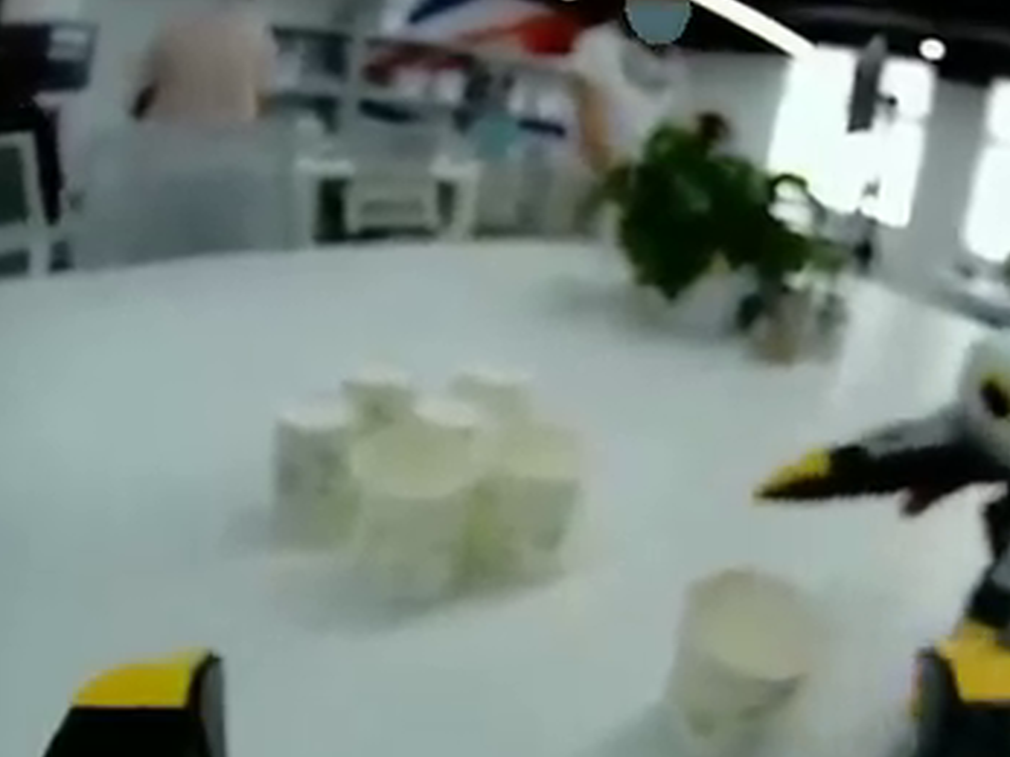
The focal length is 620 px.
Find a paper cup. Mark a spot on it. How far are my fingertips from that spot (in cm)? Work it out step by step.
Where the fingertips would meet: at (544, 634), depth ≈ 12.4 cm
Paper cup: at (411, 473), depth ≈ 32.5 cm
Ahead = object depth − fingertip depth = 32.5 − 12.4 = 20.1 cm
Right of the fingertips ≈ -7.5 cm
Down from the fingertips ≈ -0.9 cm
Distance = √(ahead² + right² + down²) = √(20.1² + (-7.5)² + (-0.9)²) = 21.5 cm
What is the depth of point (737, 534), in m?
0.454
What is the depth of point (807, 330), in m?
0.868
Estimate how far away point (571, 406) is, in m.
0.626
